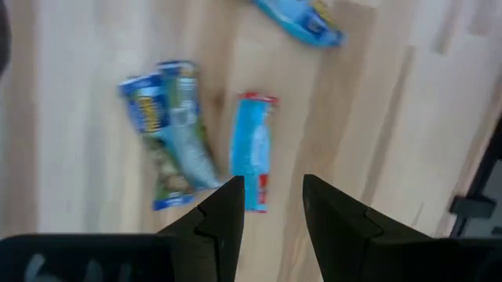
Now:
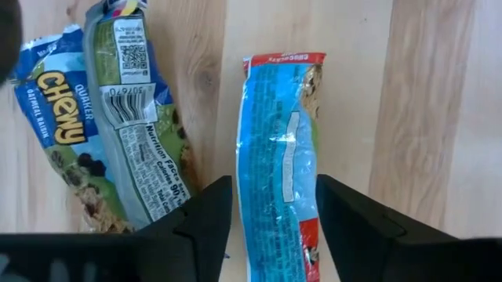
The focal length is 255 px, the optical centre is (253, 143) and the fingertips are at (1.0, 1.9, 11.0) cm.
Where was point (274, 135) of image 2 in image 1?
[250, 134]
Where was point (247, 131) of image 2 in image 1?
[237, 132]
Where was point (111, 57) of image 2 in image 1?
[178, 95]
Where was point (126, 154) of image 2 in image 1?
[181, 140]
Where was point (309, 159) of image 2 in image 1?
[266, 146]
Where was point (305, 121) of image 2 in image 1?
[265, 129]
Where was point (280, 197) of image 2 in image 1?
[250, 162]
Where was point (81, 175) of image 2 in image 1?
[157, 147]
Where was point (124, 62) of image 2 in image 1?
[183, 97]
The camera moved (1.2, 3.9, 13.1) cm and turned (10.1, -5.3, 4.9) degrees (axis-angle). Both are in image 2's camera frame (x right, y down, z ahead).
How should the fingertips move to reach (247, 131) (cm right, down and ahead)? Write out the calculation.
In image 1: (237, 132)
Lens distortion: small
Without the rotation = (237, 132) rotated by (-10.1, 5.3, -4.9) degrees = (262, 178)
Disparity in y = 178 - 131 = 47 px
Pixels from centre = 178 - 143 = 35 px
Depth = (focal length * move down - pixels from centre * move ahead) / disparity = (255 * 3.9 - 35 * 13.1) / 47 = (994.5 - 458.5) / 47 = 536 / 47 = 11.4 cm
Right of the camera = (x - centre x) * depth / focal length = (247 - 253) * 11.4 / 255 = -0.3 cm
Down from the camera = (y - centre y) * depth / focal length = (131 - 143) * 11.4 / 255 = -0.5 cm
From the fingertips = (right, down, depth) - fingertips = (-0.3, -0.5, 11.4) - (1.0, 1.9, 11.0) = (-1.3, -2.4, 0.4) cm
Between the fingers? no
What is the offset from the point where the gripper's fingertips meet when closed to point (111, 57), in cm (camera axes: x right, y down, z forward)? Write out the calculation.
In image 1: (178, 95)
Lens distortion: small
Without the rotation = (178, 95) rotated by (-10.1, 5.3, -4.9) degrees = (202, 146)
Disparity in x = 202 - 111 = 91 px
Pixels from centre = 202 - 253 = -51 px
Depth = (focal length * move right - pixels from centre * move ahead) / disparity = (255 * 1.2 - (-51) * 13.1) / 91 = (306 - (-668.1)) / 91 = 974.1 / 91 = 10.7 cm
Right of the camera = (x - centre x) * depth / focal length = (111 - 253) * 10.7 / 255 = -6.0 cm
Down from the camera = (y - centre y) * depth / focal length = (57 - 143) * 10.7 / 255 = -3.6 cm
From the fingertips = (right, down, depth) - fingertips = (-6.0, -3.6, 10.7) - (1.0, 1.9, 11.0) = (-7.0, -5.5, -0.3) cm
Between the fingers? no
